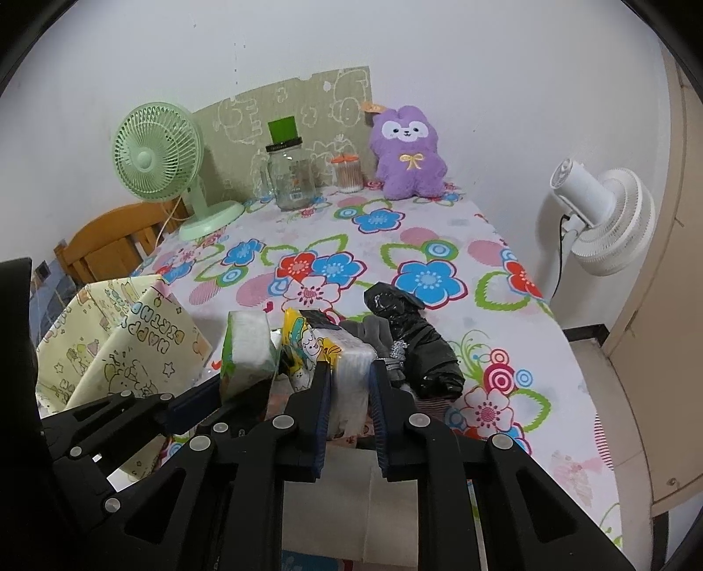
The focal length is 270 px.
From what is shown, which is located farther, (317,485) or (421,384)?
(421,384)

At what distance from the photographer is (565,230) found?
1.522ft

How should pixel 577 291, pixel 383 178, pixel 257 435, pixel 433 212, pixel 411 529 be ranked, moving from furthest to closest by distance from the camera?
pixel 577 291, pixel 383 178, pixel 433 212, pixel 411 529, pixel 257 435

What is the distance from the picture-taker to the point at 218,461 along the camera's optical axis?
62 millimetres

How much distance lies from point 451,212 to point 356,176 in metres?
0.225

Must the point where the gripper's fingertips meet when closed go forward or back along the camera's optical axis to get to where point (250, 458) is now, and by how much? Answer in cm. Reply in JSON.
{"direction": "back", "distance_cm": 6.9}

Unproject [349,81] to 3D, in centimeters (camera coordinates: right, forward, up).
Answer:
(0.1, 44.2, 47.4)

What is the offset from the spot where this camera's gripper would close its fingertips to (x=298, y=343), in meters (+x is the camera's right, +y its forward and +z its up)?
(-0.029, 0.017, 0.013)

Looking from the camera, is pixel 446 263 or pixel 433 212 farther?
pixel 433 212

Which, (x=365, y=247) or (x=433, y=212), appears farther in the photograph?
(x=433, y=212)

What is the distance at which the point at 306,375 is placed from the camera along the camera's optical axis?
0.144 metres

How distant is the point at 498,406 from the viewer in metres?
0.163

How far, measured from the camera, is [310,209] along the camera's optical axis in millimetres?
497

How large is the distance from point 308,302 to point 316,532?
0.714 ft

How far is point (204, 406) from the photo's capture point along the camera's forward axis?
0.124m

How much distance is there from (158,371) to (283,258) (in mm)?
233

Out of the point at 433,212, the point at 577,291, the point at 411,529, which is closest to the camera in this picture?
the point at 411,529

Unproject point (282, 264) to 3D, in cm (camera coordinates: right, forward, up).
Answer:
(-8.9, 35.2, 4.9)

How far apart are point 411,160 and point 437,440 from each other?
480 millimetres

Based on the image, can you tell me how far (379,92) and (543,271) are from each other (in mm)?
710

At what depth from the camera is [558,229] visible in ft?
1.990

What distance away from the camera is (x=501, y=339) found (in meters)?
0.207

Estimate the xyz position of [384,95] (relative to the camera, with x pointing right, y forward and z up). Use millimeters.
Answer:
(77, 460, 446)

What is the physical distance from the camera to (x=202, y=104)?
0.462m

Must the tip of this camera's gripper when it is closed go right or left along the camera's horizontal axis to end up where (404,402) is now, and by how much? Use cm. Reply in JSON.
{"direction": "right", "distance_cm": 1.9}

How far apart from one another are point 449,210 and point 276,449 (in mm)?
436

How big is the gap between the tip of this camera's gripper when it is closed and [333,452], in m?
0.054
